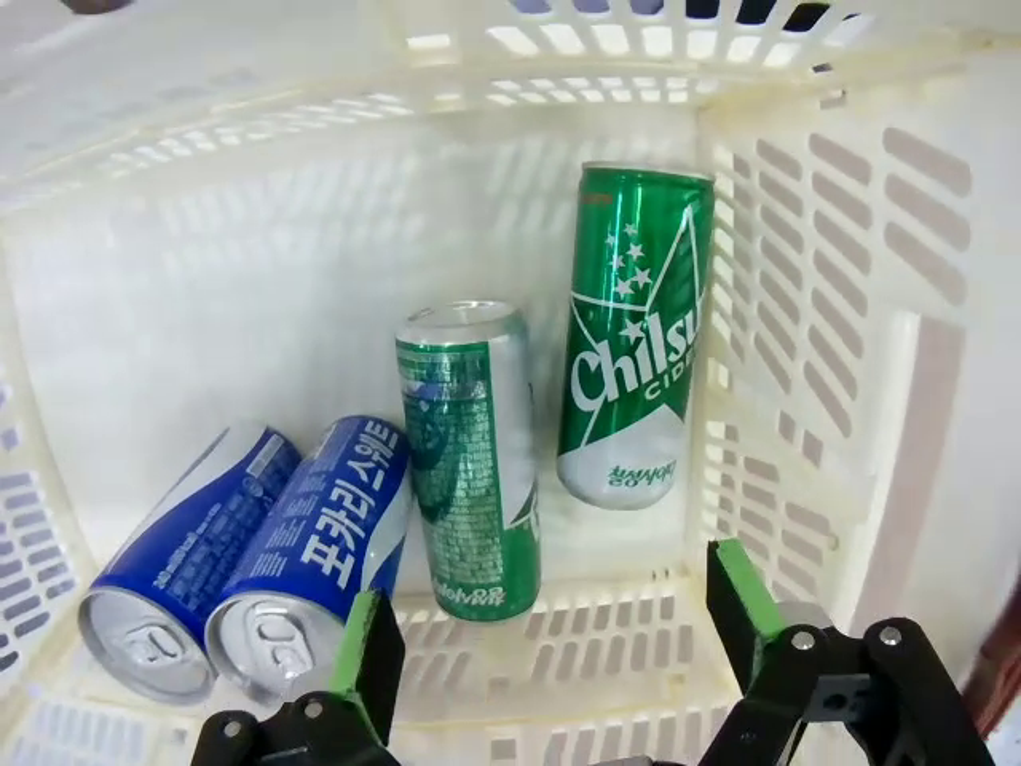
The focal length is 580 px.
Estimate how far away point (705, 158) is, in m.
0.221
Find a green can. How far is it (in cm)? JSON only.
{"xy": [643, 238], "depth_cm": 18.9}
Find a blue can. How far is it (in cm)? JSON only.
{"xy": [144, 613], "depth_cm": 14.1}
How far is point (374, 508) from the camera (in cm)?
19.9
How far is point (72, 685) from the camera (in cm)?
21.3
